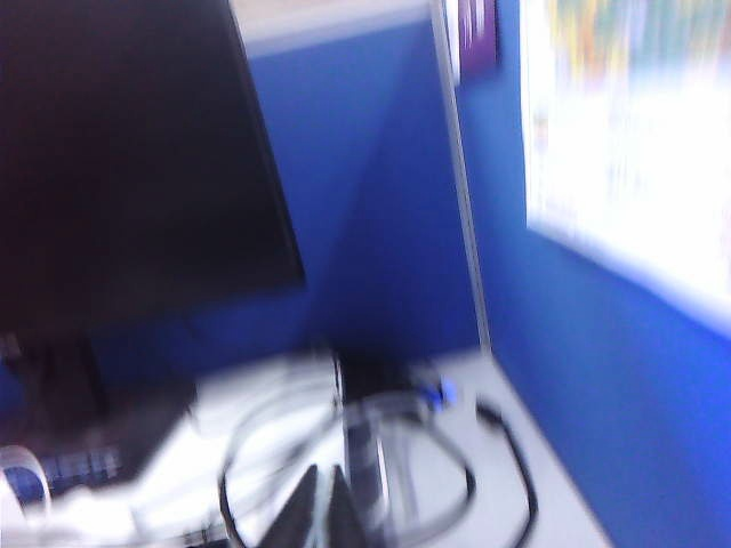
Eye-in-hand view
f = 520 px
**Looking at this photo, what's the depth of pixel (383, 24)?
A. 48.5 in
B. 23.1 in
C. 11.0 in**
B.

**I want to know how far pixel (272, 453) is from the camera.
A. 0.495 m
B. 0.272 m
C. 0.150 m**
A.

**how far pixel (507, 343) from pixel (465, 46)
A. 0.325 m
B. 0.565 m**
A.

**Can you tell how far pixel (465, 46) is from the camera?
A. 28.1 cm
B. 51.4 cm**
B.

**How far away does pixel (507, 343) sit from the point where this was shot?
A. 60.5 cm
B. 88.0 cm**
A.

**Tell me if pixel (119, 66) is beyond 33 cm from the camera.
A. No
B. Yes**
B.

